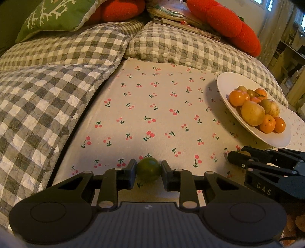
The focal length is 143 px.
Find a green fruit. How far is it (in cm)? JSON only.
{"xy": [148, 169], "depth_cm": 14.2}
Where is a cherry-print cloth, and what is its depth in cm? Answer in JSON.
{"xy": [152, 114], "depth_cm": 22.4}
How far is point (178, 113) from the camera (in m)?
0.23
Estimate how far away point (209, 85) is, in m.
0.29
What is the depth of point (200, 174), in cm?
17.2
